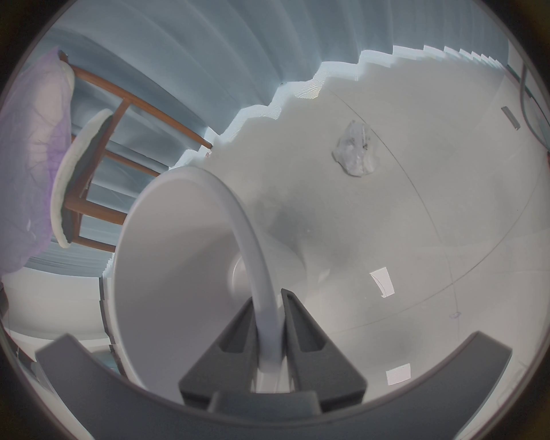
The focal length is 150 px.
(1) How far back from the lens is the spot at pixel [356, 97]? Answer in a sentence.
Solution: The z-distance from the camera to the spot at pixel [356, 97] is 13.9 inches.
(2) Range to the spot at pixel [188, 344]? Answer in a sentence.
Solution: The distance between the lens and the spot at pixel [188, 344] is 5.2 inches.
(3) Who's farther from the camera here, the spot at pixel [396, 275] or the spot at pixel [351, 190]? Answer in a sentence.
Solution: Of the pair the spot at pixel [396, 275] and the spot at pixel [351, 190], the one farther out is the spot at pixel [351, 190].
